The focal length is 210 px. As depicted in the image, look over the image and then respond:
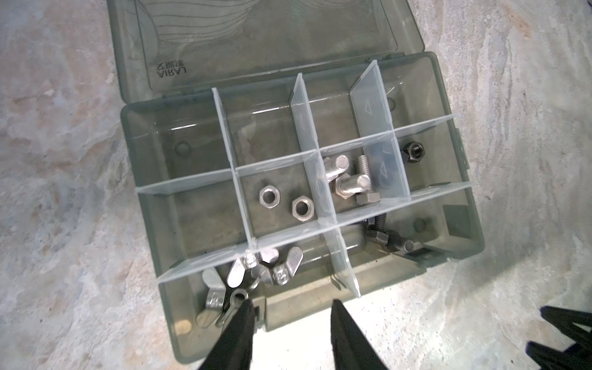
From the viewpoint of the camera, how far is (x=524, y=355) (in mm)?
264

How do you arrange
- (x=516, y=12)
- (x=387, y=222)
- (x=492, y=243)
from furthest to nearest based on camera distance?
(x=516, y=12)
(x=492, y=243)
(x=387, y=222)

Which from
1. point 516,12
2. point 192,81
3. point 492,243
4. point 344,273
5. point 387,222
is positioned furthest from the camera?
point 516,12

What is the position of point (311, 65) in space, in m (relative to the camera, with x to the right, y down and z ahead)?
(0.021, -0.122, 0.219)

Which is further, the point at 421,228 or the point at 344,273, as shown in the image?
the point at 421,228

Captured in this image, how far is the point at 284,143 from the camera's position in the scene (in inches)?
9.02

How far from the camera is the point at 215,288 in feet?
0.648

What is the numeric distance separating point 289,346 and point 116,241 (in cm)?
20.0

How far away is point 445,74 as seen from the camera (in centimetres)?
26.9

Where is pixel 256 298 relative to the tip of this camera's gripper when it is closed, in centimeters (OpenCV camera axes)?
(-3.5, 5.4, 12.1)

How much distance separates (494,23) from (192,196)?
0.445m

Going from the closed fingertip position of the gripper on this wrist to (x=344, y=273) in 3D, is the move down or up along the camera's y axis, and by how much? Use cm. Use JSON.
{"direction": "down", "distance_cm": 2.2}

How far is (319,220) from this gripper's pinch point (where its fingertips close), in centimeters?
12.9

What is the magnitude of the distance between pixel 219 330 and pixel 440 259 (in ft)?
0.704

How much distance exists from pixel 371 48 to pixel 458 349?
0.356 metres

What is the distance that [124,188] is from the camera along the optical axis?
0.205 metres

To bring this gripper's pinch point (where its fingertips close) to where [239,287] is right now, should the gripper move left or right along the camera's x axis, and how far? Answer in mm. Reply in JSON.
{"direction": "left", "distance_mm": 51}

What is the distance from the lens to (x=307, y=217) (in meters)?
0.215

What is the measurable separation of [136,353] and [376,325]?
248mm

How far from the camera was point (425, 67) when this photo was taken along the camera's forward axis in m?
0.218

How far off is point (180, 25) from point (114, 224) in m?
0.202

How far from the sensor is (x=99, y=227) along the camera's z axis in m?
0.199

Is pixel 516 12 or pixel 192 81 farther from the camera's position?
pixel 516 12

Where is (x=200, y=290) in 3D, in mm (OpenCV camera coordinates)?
(-91, 94, 206)

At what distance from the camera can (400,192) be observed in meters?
0.198

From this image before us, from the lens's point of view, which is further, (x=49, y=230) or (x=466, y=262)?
(x=466, y=262)

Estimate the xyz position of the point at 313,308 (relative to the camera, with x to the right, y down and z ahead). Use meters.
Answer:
(0.019, 0.098, 0.183)
